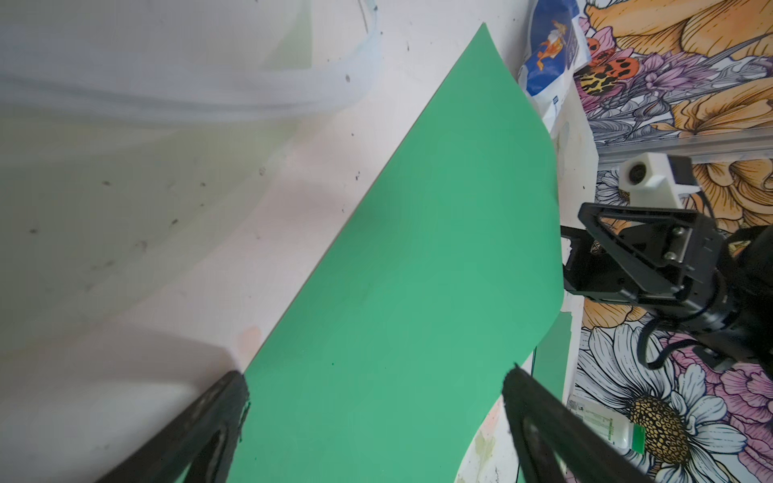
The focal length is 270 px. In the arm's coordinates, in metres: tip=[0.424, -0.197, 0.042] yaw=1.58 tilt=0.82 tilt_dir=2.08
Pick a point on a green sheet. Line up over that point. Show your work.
Green sheet: at (428, 300)
Where the gripper would land: (325, 349)
Error right in the picture ~ 0.076 m
Error up in the picture ~ 0.002 m
Picture right, in the arm's axes = (cos(yaw), sin(yaw)) = (cos(1.58), sin(1.58)) = (-0.009, 1.000)
Picture up, in the arm's axes = (-sin(yaw), cos(yaw)) = (-1.000, -0.009)
Move = error right * picture right + error up * picture up = 0.076 * (-0.009, 1.000) + 0.002 * (-1.000, -0.009) = (-0.003, 0.076) m
New position = tip + move = (0.424, -0.197) + (-0.003, 0.076) = (0.421, -0.121) m
Distance to move = sqrt((-0.003)**2 + 0.076**2) = 0.076 m
Lined up to begin with (within 0.02 m)? 0.076 >= 0.02, so no
